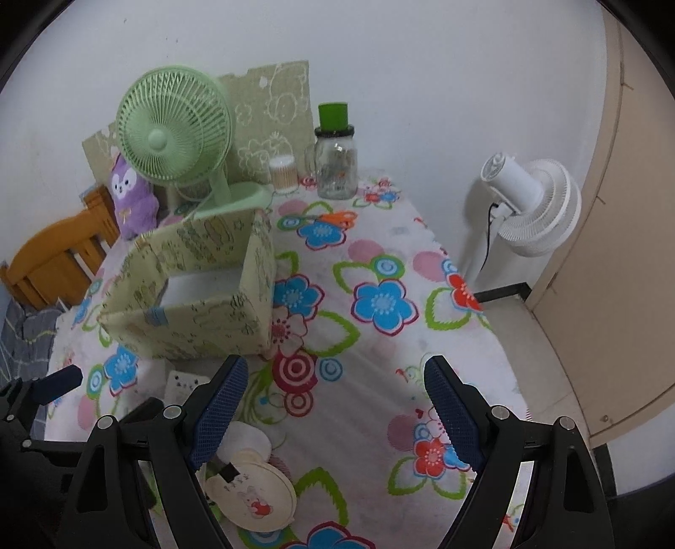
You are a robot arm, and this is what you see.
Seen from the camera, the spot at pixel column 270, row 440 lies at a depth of 213 millimeters.
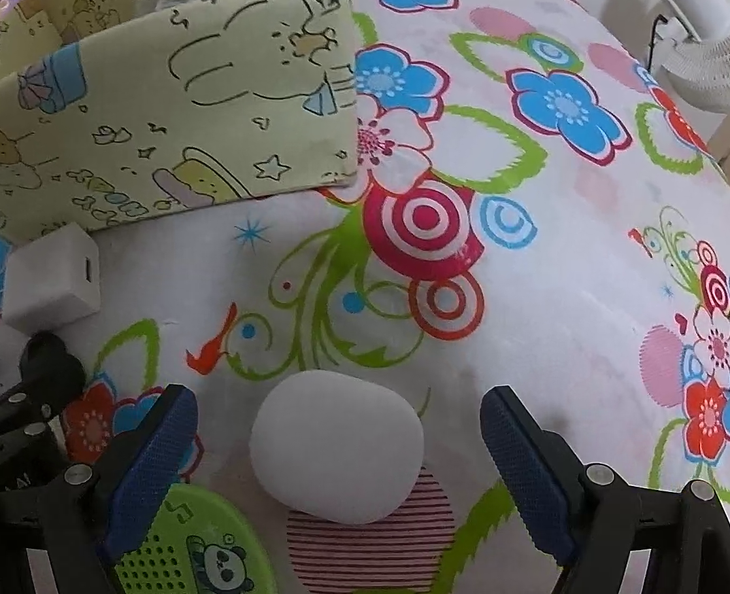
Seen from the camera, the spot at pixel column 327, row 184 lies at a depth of 167 millimeters.
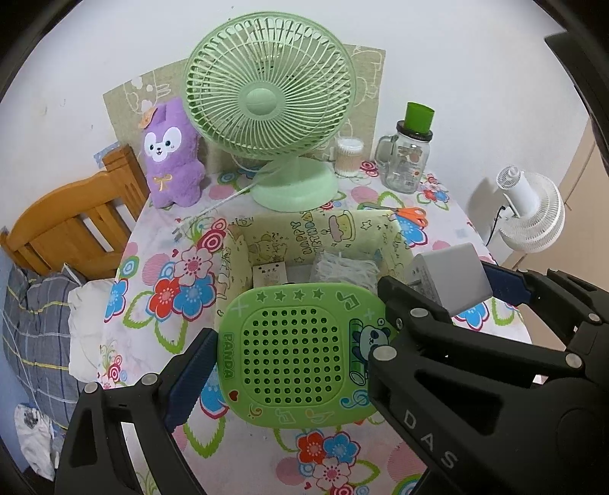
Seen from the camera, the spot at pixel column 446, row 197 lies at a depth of 448 millimeters.
